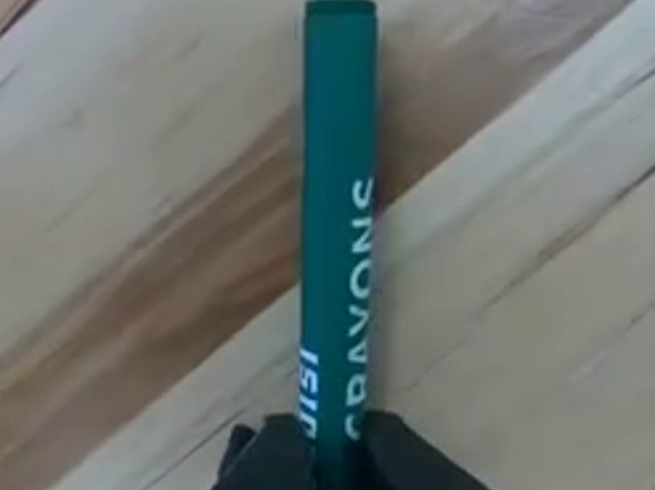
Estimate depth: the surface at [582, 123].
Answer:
~9.3 cm
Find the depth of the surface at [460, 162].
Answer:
~9.3 cm
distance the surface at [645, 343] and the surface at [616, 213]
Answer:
~1.5 cm
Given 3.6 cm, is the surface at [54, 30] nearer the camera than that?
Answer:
no
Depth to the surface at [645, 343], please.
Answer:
~9.8 cm
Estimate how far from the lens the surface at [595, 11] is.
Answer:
~9.0 cm
